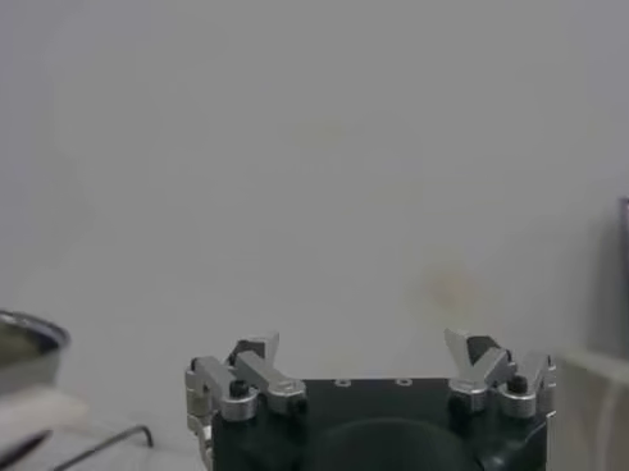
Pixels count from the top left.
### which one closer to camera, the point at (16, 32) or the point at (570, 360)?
point at (570, 360)

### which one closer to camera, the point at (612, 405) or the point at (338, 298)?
point at (612, 405)

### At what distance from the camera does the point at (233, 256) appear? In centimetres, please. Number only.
70.7

